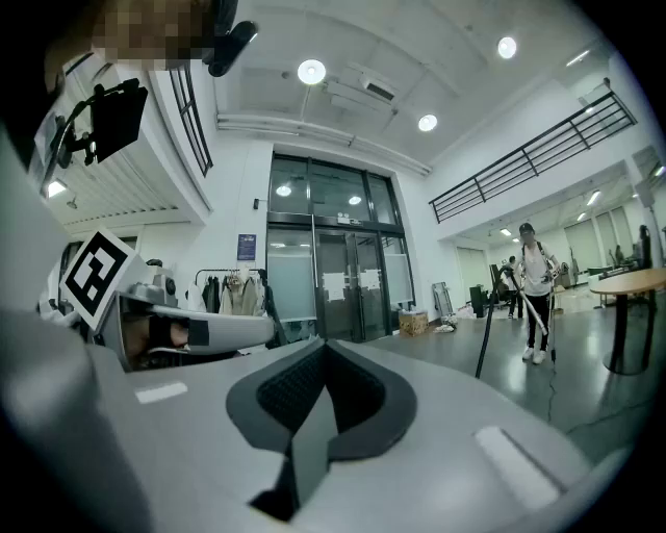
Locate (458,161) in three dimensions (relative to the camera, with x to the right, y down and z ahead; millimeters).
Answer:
(3811, -3010, 3473)

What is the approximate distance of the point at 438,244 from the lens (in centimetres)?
426.3

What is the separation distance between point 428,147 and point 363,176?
287.1cm

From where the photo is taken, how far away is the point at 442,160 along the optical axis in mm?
3972

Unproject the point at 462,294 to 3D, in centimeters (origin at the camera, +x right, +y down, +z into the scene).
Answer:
(435.5, 104.3, 428.6)

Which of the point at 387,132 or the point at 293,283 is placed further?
the point at 387,132

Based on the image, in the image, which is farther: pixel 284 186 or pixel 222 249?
pixel 284 186

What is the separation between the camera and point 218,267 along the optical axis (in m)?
2.203

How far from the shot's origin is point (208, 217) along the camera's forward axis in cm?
228.9

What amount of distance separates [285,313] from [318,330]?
0.703 meters

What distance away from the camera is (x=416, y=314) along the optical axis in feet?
10.276

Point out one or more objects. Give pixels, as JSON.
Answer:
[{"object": "long pole", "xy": [536, 314]}]

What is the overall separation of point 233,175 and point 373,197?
11.701 ft

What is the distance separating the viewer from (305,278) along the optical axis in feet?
9.984

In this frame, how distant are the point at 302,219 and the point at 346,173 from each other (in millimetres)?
2148

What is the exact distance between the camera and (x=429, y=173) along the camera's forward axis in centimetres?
455.9

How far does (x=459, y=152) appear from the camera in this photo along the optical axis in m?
3.375
